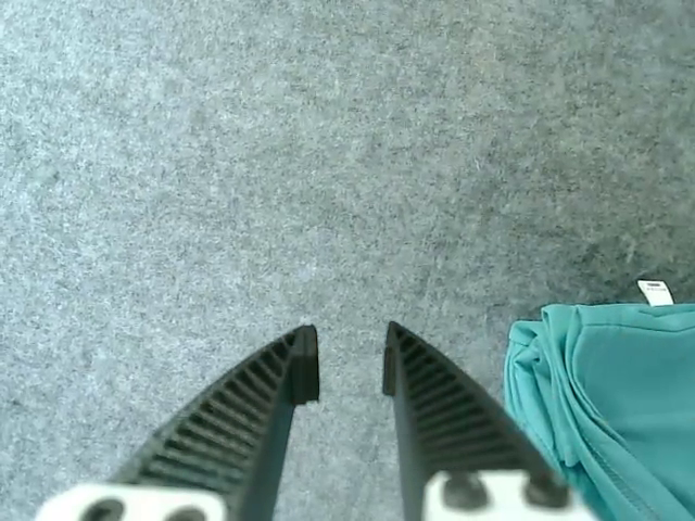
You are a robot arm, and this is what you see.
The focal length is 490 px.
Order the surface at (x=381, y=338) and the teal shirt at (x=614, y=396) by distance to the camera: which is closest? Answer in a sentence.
The nearer to the camera, of the surface at (x=381, y=338) and the teal shirt at (x=614, y=396), is the teal shirt at (x=614, y=396).

